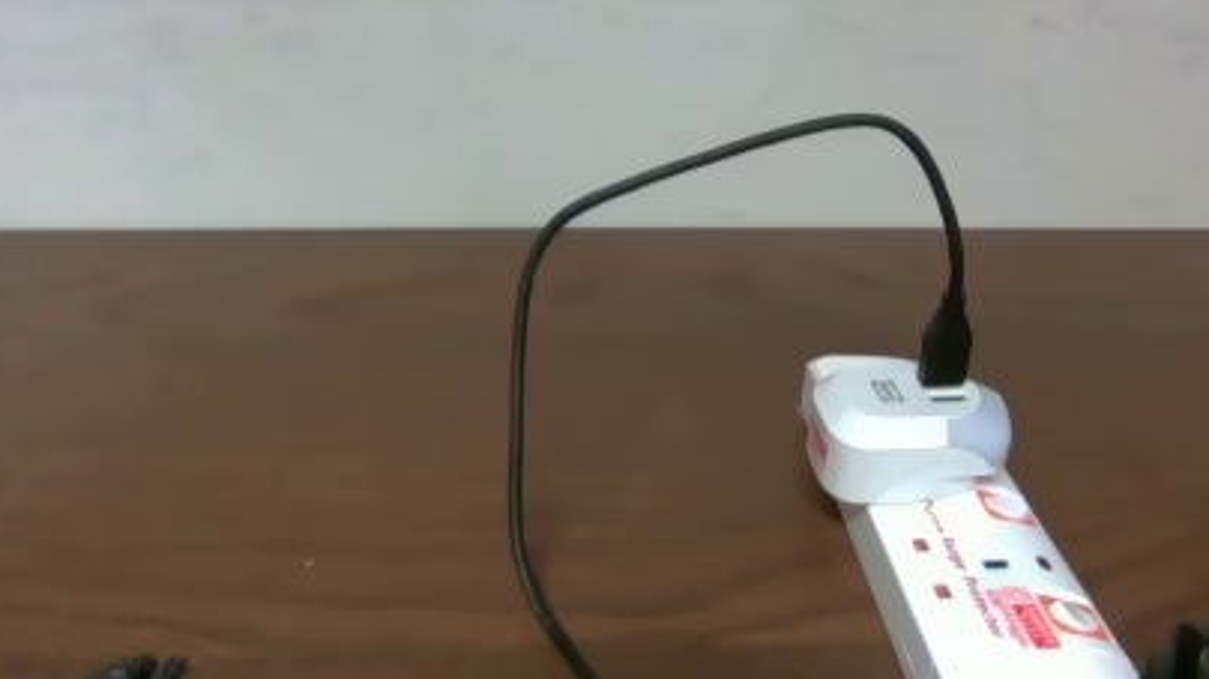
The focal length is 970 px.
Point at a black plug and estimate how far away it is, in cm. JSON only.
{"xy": [944, 336], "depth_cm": 34.4}
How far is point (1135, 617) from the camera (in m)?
0.335
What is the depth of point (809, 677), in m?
0.308
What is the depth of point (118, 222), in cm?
58.8
